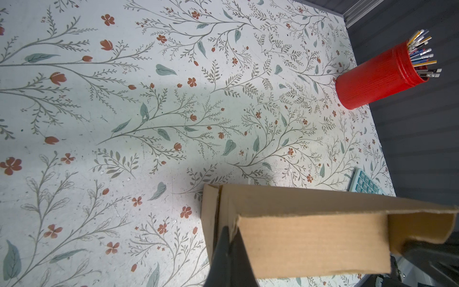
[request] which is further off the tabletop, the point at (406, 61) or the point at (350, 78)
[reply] The point at (406, 61).
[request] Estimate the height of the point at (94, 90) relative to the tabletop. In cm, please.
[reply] 0.0cm.
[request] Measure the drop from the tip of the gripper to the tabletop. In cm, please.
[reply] 16.6cm.
